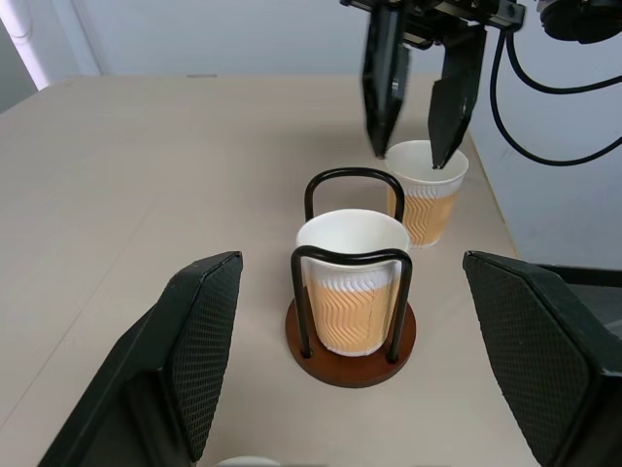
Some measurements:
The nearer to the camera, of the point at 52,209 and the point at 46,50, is the point at 52,209.
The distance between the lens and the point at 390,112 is 0.179 m.
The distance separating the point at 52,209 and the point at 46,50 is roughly 0.500 m.
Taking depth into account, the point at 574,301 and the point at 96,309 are 0.365 m apart.
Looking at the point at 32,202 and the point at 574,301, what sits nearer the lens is the point at 574,301.
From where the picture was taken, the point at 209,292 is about 0.078 m away.
